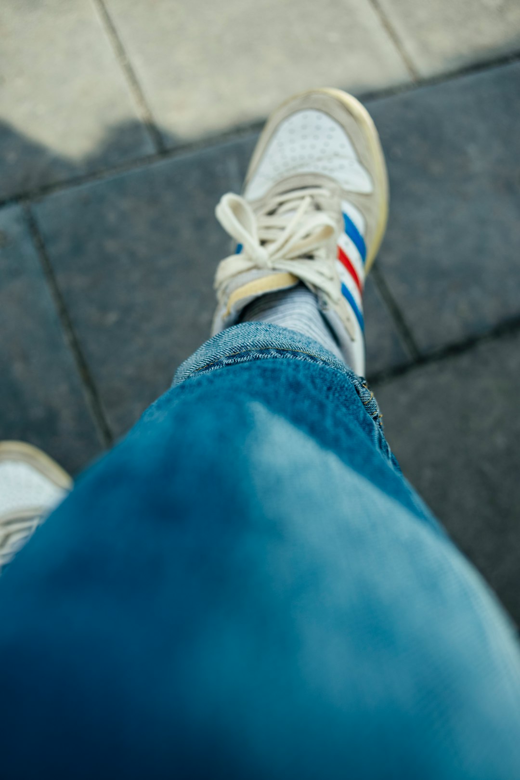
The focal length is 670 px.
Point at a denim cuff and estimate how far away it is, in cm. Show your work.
Position in the image: (269, 348)
Opposite edges: (203, 344), (364, 380)
Apparent size = sqrt((364 - 203)^2 + (380 - 344)^2) = 165 px
Real size ≈ 10.9 cm
Distance from the camera = focal length * real size / apparent size = 670 * 10.9 / 165 = 44.3 cm
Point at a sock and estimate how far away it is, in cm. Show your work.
Position in the image: (293, 315)
Opposite edges: (255, 299), (338, 346)
Apparent size = sqrt((338 - 255)^2 + (346 - 299)^2) = 95 px
Real size ≈ 7.8 cm
Distance from the camera = focal length * real size / apparent size = 670 * 7.8 / 95 = 55.0 cm
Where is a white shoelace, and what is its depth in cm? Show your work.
Position in the image: (282, 240)
Opposite edges: (216, 217), (332, 257)
Apparent size = sqrt((332 - 216)^2 + (257 - 217)^2) = 123 px
Real size ≈ 10.6 cm
Distance from the camera = focal length * real size / apparent size = 670 * 10.6 / 123 = 57.7 cm
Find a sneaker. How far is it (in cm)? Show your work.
Position in the image: (309, 214)
Opposite edges: (330, 90), (351, 367)
Apparent size = sqrt((351 - 330)^2 + (367 - 90)^2) = 278 px
Real size ≈ 27.4 cm
Distance from the camera = focal length * real size / apparent size = 670 * 27.4 / 278 = 66.0 cm
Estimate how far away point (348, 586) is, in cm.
32.8
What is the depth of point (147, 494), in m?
0.343
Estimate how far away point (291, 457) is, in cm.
36.6
